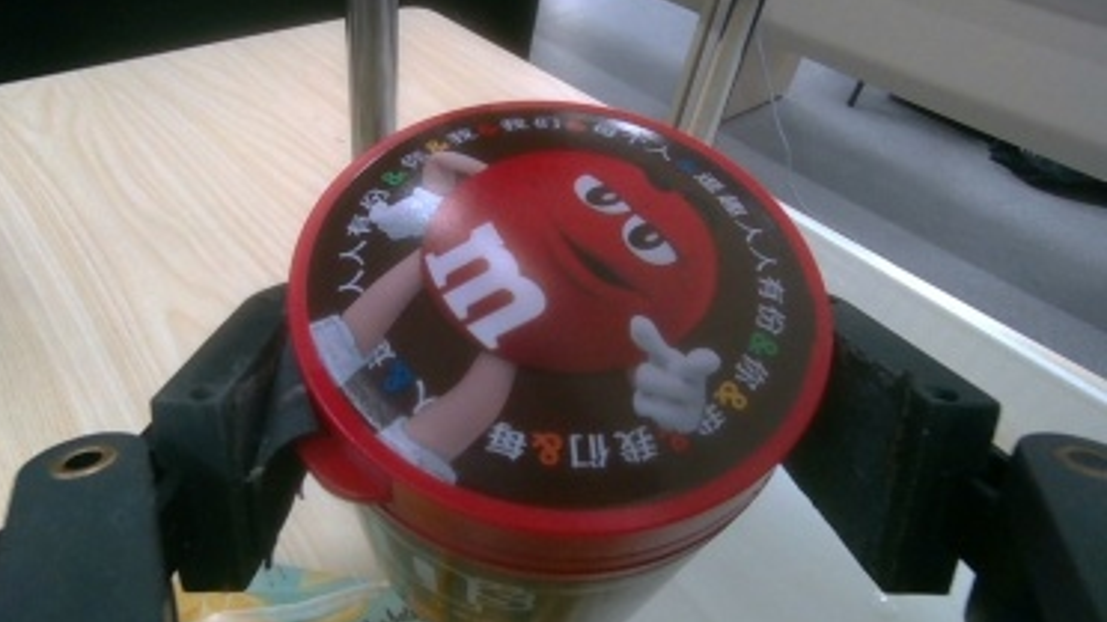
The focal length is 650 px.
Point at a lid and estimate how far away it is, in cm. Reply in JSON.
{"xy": [560, 311], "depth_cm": 7.5}
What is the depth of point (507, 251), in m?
0.080
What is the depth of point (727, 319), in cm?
7.7
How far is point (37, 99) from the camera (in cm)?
44.3
